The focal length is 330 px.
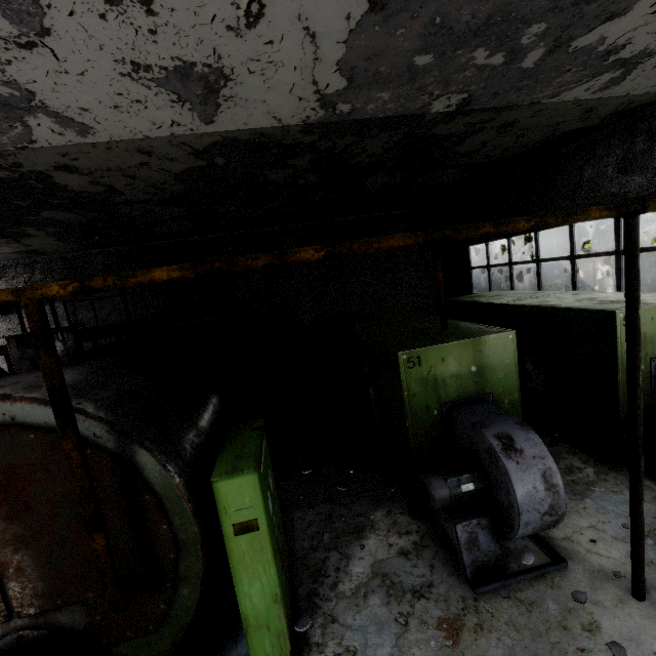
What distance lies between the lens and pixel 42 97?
3920 mm

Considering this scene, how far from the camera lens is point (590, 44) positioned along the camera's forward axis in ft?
14.9

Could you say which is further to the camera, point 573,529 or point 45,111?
point 573,529

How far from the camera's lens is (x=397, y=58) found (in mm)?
4211

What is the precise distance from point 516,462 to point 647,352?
12.9 feet

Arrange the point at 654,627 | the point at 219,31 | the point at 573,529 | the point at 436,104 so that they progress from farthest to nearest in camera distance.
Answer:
the point at 436,104
the point at 573,529
the point at 654,627
the point at 219,31

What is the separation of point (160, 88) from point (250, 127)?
1.57 meters

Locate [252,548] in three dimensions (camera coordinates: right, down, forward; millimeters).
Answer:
(-804, 2357, 3500)

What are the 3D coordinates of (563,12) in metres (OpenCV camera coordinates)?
(2.75, -3.69, 3.84)

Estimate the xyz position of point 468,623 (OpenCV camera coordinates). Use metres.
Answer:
(1.68, 3.53, 3.91)

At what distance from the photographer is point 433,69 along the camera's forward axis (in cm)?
455

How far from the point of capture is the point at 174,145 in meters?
5.58

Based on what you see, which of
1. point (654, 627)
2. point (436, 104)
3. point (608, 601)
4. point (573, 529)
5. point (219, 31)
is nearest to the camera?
point (219, 31)

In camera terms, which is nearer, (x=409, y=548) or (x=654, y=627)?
(x=654, y=627)

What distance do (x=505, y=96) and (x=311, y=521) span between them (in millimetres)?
8271

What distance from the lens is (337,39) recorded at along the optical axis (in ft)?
12.2

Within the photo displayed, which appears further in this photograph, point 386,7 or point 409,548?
point 409,548

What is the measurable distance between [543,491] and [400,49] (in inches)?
225

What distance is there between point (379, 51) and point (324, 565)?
23.4 feet

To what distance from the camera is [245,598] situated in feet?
11.7

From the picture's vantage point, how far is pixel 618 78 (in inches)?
222

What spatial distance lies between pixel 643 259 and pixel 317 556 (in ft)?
82.1

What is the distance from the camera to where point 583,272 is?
16875 mm
